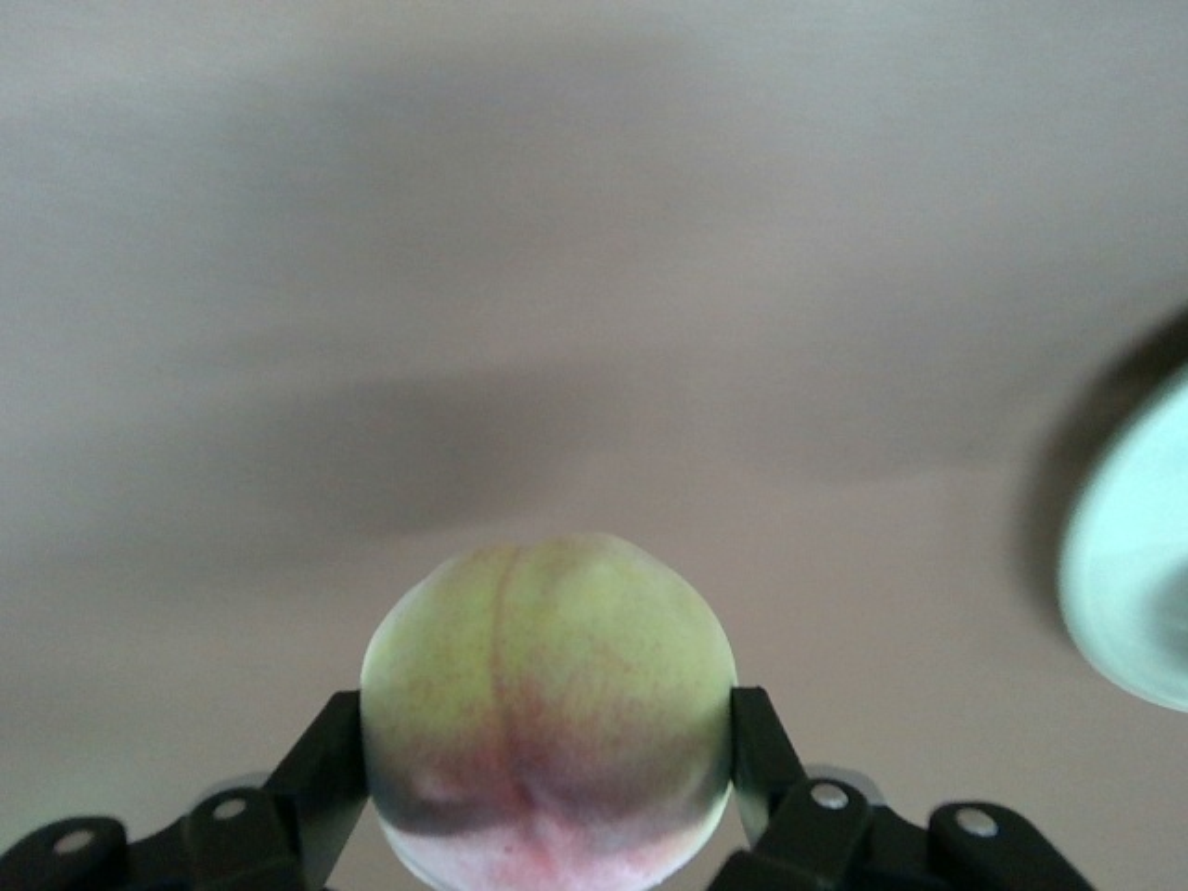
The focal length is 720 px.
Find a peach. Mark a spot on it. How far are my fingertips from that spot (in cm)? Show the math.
Where the fingertips would meet: pixel (551, 710), depth ≈ 16.4 cm
Peach: pixel (546, 685), depth ≈ 12.5 cm
Forward = object depth - fingertip depth = 12.5 - 16.4 = -3.9 cm
Right of the fingertips ≈ 0.2 cm
Down from the fingertips ≈ -1.8 cm
Straight-line distance = sqrt(forward^2 + right^2 + down^2) = sqrt((-3.9)^2 + 0.2^2 + (-1.8)^2) = 4.3 cm
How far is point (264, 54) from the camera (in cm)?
23.8
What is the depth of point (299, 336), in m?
0.29
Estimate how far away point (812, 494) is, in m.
0.31
